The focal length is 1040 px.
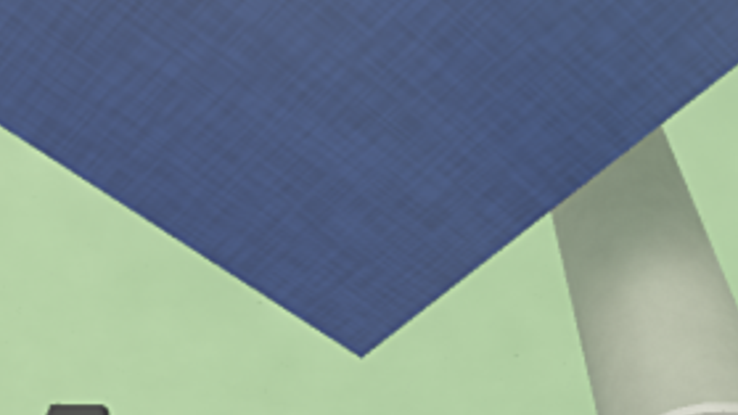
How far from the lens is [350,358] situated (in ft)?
5.478

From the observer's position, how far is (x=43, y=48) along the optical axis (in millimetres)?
395

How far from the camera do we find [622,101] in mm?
409

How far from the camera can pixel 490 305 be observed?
1.600 meters

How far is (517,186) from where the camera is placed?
0.434 meters

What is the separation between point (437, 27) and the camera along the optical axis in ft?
1.278
